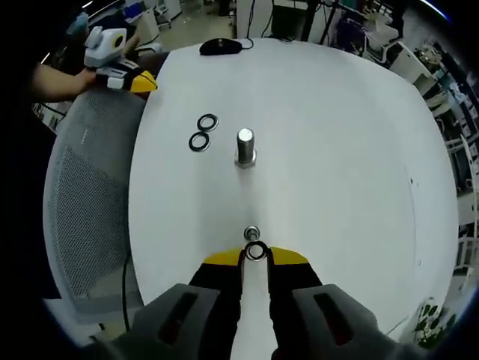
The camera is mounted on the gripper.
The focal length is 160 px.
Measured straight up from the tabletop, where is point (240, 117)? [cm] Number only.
0.0
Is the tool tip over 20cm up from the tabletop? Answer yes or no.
No
